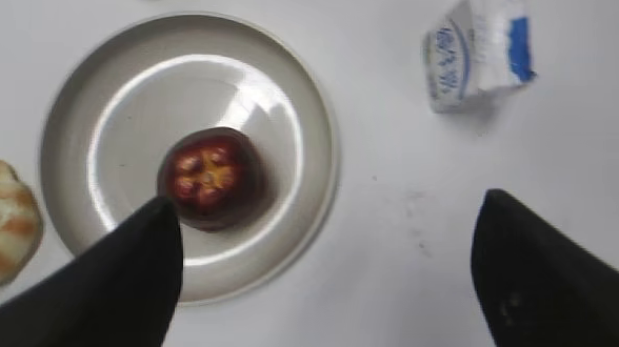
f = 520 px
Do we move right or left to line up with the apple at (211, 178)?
left
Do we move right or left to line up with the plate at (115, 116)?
left
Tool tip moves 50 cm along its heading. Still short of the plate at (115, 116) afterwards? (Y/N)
N
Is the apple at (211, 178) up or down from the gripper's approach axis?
down
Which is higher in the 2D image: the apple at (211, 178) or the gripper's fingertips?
the apple at (211, 178)
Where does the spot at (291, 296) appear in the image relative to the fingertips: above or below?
below
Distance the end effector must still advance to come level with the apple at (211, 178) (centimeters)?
18.3 cm
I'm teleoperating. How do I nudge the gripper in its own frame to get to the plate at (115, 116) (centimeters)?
15.2 cm to the left, 7.4 cm down, 24.8 cm forward
